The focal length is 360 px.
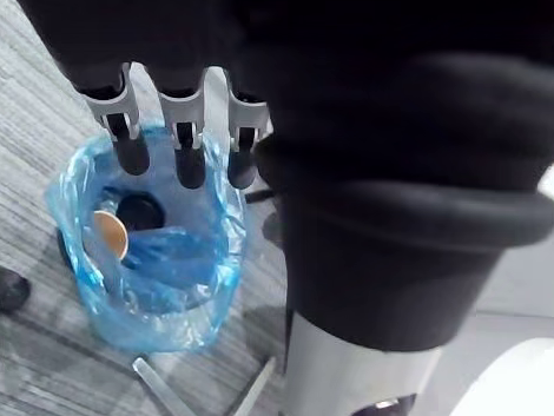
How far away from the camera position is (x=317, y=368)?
0.07 meters

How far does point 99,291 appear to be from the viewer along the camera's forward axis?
340mm

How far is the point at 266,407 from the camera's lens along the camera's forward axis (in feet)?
2.45

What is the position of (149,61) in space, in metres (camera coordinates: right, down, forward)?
(-0.032, -0.036, 0.089)

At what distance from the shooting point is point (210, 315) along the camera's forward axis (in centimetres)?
41.7

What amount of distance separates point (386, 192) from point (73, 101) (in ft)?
2.17

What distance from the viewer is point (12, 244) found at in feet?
1.69

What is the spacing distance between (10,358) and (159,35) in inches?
24.40

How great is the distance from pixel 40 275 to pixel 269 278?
0.45 metres

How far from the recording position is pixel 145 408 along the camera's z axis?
0.61 meters

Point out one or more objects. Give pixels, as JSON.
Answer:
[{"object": "bin", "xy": [156, 259]}]

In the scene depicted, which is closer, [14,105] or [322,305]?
[322,305]

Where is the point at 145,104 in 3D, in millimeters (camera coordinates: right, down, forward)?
(-245, -191, 666)

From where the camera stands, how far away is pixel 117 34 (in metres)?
0.08

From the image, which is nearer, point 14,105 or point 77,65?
point 77,65

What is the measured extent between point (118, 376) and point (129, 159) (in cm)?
56.5

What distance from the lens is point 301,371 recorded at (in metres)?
0.08

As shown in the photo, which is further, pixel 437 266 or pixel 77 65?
pixel 77 65
